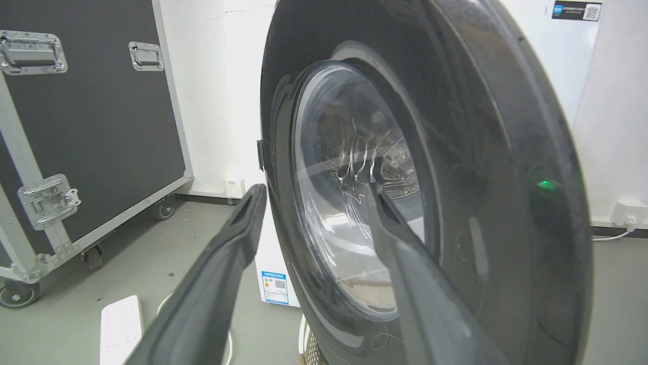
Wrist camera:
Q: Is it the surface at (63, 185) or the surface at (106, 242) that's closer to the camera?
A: surface at (63, 185)
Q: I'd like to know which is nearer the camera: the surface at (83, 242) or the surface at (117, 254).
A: surface at (83, 242)
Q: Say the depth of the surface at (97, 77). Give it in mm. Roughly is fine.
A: 765
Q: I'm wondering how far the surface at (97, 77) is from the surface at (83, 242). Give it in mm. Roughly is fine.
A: 531
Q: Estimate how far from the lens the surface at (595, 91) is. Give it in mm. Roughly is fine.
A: 766
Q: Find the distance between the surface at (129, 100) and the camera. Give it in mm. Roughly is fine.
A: 889
